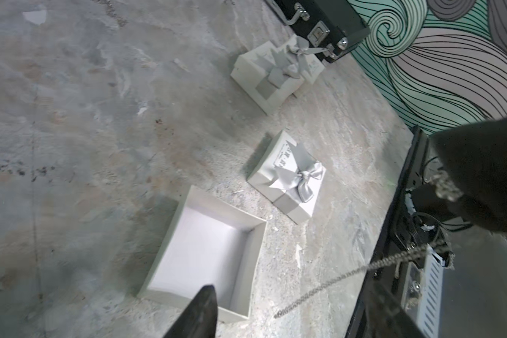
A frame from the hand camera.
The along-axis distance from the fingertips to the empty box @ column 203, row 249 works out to four inches.
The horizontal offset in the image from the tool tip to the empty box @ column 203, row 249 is three inches left.
